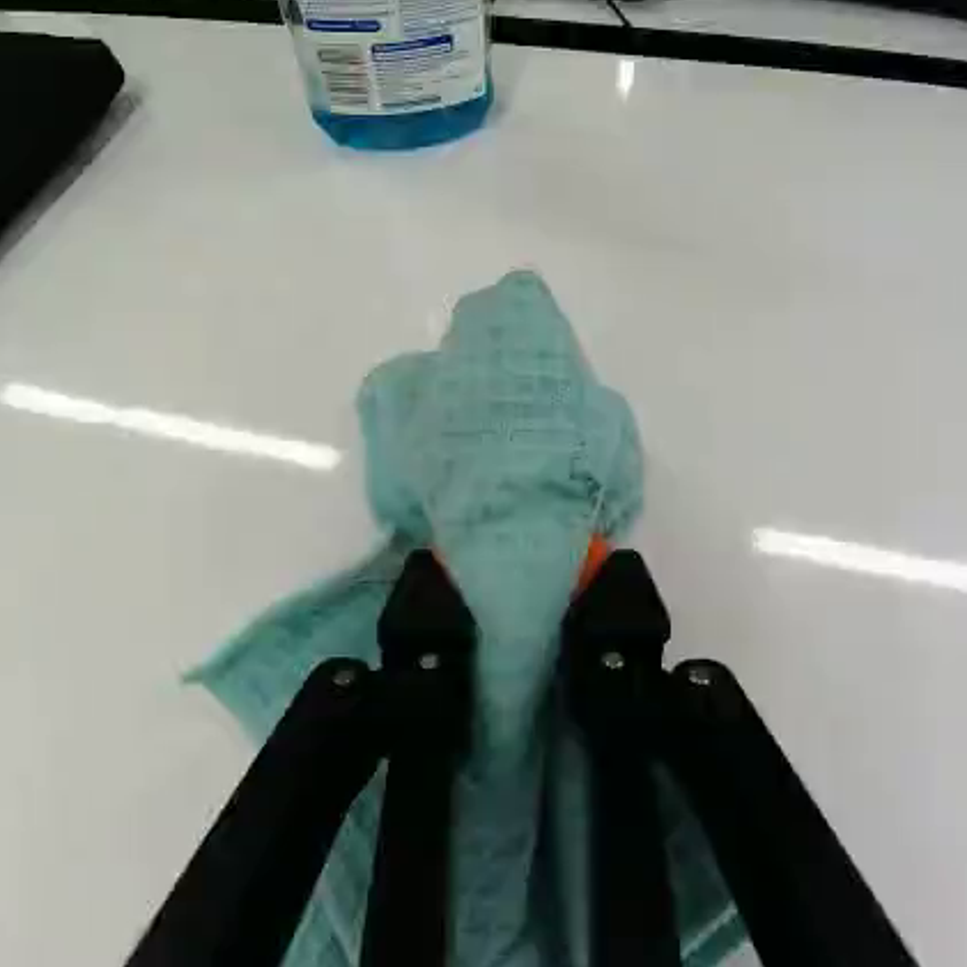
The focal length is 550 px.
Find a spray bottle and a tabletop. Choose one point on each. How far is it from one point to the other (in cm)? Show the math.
Spray bottle: pixel (384, 14), depth ≈ 27.1 cm
Tabletop: pixel (864, 354), depth ≈ 25.5 cm
Gap in the image plane ≈ 28.6 cm
Depth gap = 27.1 - 25.5 = 1.6 cm
Total distance = √(gap in the image plane² + depth gap²) = √(28.6² + 1.6²) = 28.6 cm
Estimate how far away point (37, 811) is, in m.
0.166
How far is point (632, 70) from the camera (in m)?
0.375
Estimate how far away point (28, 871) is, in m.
0.158
